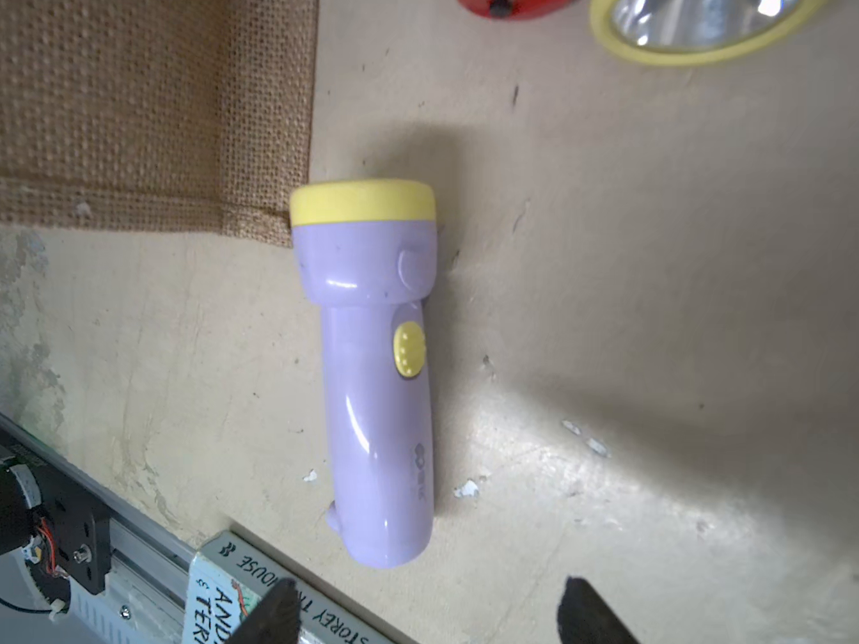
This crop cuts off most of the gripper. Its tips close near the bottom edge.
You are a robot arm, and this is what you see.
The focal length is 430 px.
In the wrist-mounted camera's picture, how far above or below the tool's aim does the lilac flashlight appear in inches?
Up by 0.9 in.
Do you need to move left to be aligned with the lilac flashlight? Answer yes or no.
Yes.
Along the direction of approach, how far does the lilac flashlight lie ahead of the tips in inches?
2.2 in.
